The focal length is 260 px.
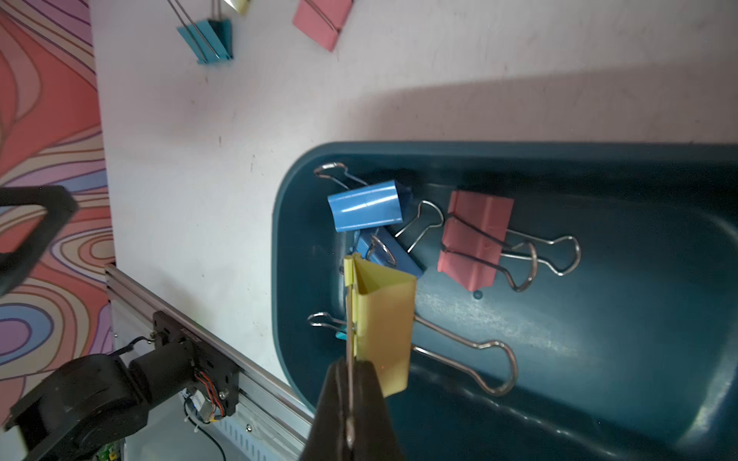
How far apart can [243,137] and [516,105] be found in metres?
0.240

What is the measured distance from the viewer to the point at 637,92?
0.412 ft

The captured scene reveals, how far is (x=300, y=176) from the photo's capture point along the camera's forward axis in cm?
15.6

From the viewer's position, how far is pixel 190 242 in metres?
0.343

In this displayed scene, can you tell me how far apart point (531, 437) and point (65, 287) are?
0.719 metres

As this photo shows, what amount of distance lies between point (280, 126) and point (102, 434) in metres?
0.346

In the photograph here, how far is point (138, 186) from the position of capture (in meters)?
0.398

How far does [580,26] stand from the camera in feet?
0.434

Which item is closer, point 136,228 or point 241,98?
point 241,98

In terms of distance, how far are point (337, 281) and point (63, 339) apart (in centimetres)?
62.2

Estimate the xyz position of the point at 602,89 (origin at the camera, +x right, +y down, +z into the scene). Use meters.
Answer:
(0.125, -0.067, 0.131)

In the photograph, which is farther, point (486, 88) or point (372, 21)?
point (372, 21)

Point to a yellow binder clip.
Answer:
(383,319)

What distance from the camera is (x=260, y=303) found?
28.7cm

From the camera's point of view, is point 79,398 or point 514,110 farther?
point 79,398

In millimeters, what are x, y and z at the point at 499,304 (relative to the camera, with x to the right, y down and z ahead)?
(90, 44, 164)

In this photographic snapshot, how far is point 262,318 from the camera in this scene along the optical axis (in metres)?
0.289

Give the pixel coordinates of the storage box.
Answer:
[479, 149]

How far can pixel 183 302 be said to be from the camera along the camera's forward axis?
37.3 centimetres
